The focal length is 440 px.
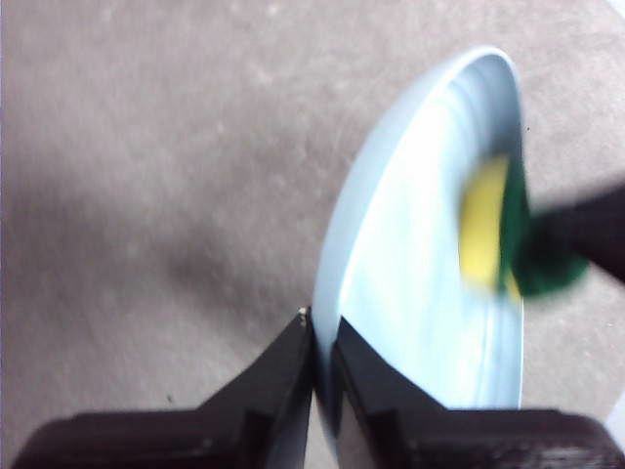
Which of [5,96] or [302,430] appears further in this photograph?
[5,96]

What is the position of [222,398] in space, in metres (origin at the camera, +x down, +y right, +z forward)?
(0.030, -0.018, 0.082)

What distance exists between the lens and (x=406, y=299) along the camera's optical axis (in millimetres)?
169

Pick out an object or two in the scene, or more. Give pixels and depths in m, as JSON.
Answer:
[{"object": "plate", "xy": [410, 284], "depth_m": 0.170}]

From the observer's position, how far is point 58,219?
12.27 inches

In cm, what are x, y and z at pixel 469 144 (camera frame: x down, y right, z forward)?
(-3.8, 6.3, 18.8)

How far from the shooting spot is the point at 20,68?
34.6 cm

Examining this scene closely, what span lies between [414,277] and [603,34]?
1.947 feet

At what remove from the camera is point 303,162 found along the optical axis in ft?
1.323

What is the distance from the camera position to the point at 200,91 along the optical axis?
396 mm

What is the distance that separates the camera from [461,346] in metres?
0.209

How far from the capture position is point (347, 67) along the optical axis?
18.50 inches

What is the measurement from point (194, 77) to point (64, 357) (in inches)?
9.97

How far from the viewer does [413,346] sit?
17.5 cm

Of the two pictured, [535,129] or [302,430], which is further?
[535,129]

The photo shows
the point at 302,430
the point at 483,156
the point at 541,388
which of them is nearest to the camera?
the point at 302,430

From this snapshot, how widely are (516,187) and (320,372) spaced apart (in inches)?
5.28

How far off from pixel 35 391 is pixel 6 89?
0.226 metres
